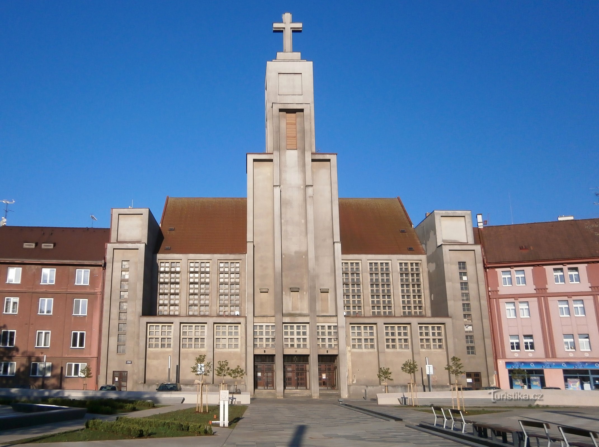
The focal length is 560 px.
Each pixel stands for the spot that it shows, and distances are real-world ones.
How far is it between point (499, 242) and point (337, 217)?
17.2 meters

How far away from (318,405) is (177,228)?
27.2 m

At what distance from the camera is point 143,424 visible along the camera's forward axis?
20.0 meters

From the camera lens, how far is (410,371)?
1848 inches

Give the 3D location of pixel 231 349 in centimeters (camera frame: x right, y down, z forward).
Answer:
(-620, 1154, 5150)

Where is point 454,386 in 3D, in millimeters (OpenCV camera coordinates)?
(12730, 13467, 46438)

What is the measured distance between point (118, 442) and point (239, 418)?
1125 centimetres

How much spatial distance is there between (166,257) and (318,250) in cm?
1489

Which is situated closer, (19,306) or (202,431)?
(202,431)

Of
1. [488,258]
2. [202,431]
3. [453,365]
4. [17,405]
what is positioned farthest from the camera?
[488,258]

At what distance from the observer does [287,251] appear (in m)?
54.0

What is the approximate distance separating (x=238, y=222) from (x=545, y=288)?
31317 mm

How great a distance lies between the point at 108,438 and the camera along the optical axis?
58.0 ft

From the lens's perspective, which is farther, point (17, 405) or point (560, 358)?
point (560, 358)

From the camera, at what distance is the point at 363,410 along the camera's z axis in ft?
106

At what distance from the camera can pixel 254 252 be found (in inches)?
2127

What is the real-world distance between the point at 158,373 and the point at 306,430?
30858 mm

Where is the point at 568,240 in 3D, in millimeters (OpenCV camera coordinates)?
(26445, 1690, 55375)

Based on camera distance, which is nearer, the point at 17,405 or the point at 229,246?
the point at 17,405

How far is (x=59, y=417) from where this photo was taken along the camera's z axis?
2278 cm

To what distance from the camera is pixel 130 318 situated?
51.0 meters

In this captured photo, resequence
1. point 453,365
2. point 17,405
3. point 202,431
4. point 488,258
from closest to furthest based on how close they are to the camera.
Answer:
1. point 202,431
2. point 17,405
3. point 453,365
4. point 488,258

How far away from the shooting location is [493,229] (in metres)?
59.4
